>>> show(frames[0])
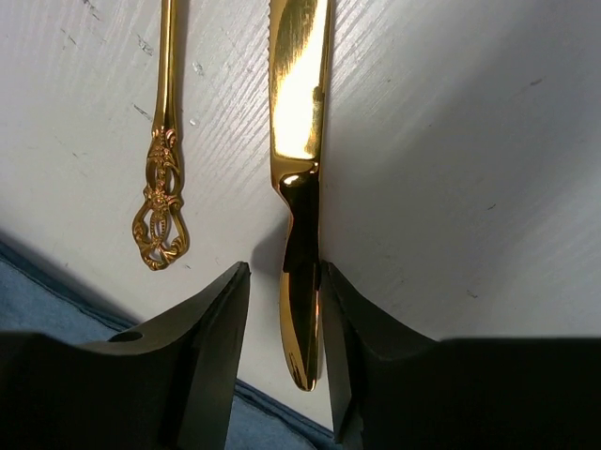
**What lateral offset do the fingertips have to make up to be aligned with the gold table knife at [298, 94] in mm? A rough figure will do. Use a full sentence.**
I need to move sideways to line up with the gold table knife at [298, 94], and the move is 6 millimeters to the right.

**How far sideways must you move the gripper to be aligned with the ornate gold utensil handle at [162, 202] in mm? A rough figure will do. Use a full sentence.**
The side offset from the fingertips to the ornate gold utensil handle at [162, 202] works out to 47 millimeters to the left.

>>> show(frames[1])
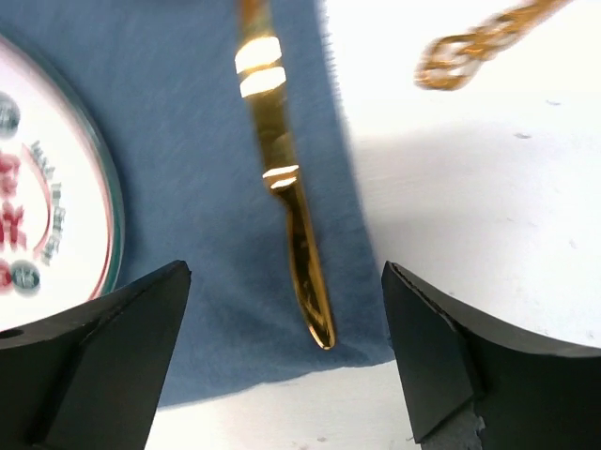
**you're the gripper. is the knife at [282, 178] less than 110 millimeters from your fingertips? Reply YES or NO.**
YES

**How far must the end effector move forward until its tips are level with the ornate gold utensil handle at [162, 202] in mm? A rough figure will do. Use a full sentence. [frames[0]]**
Only counting the approach direction, the ornate gold utensil handle at [162, 202] is forward of the fingertip plane by 15 millimeters.

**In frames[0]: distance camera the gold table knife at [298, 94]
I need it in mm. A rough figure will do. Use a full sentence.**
The gold table knife at [298, 94] has a depth from the camera of 110 millimeters.

